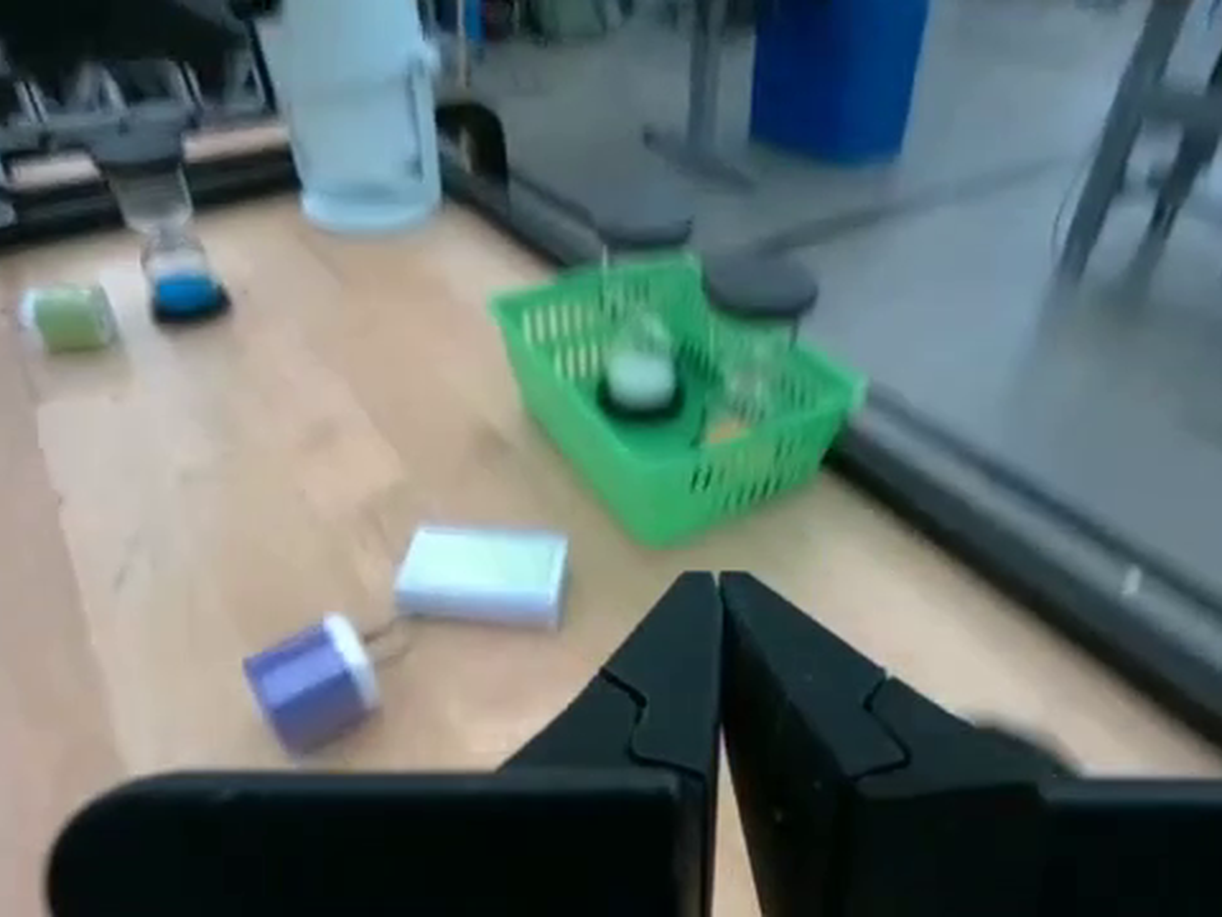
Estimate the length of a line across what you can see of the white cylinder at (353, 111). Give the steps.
Physical size ≈ 10.2 cm
Edge pixels: (288, 128), (431, 92)
Apparent size = √((431 - 288)² + (128 - 92)²) = 147 px
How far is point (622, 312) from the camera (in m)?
0.431
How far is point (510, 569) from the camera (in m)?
0.317
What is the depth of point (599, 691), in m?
0.070
